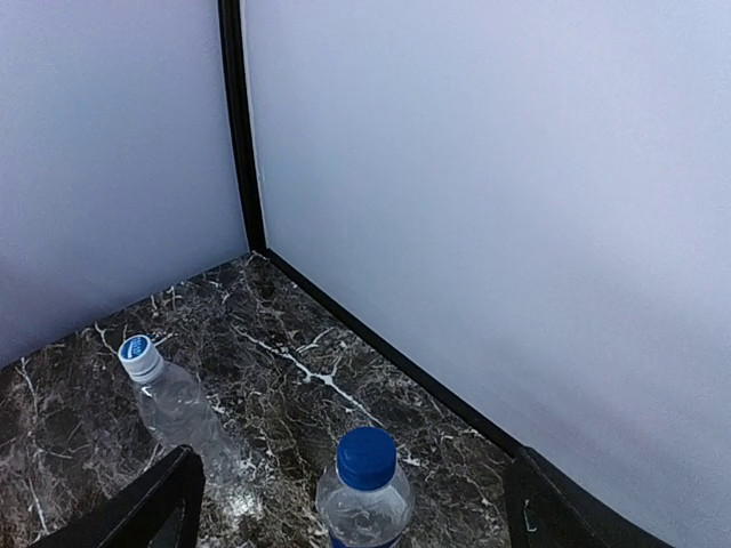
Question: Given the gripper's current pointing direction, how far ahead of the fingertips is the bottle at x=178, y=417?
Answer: ~14.6 cm.

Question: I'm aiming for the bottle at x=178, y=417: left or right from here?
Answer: Left.

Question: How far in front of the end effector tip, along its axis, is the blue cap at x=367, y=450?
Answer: ~6.4 cm.

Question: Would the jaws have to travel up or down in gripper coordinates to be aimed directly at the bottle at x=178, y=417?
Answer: Down.

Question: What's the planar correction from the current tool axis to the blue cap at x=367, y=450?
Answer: Right: 0.6 cm, then down: 6.9 cm.

